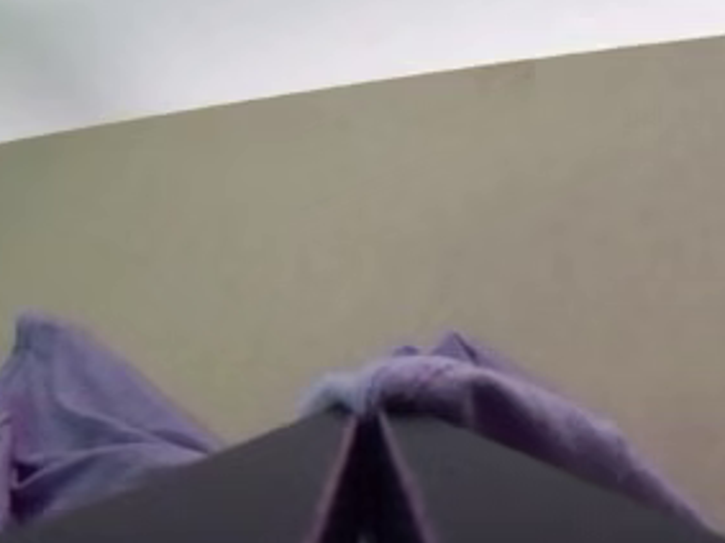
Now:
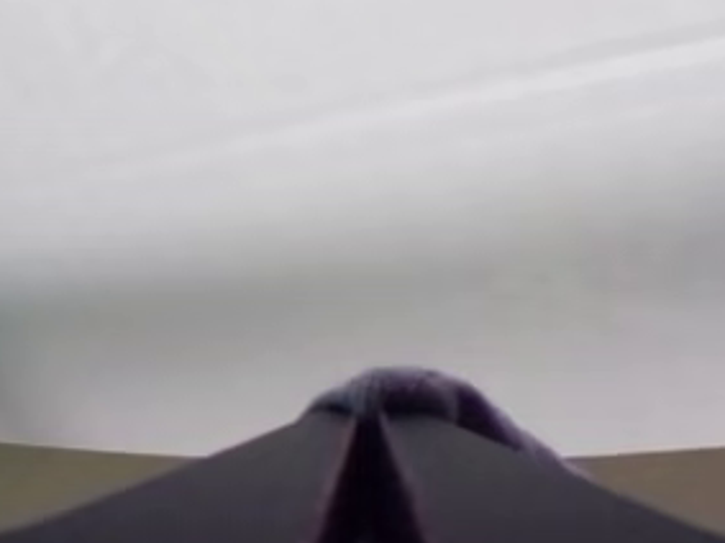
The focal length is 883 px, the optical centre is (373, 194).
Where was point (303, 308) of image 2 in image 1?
out of view
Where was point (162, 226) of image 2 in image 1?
out of view
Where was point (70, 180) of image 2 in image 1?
out of view
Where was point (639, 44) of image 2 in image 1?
out of view
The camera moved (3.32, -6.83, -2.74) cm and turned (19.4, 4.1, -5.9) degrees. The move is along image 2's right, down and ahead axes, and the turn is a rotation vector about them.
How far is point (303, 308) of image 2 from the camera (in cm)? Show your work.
Match in image 1: out of view, so can't triangulate
Estimated depth ~ 60.8 cm
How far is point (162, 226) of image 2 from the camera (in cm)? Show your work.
Match in image 1: out of view, so can't triangulate
Estimated depth ~ 60.8 cm
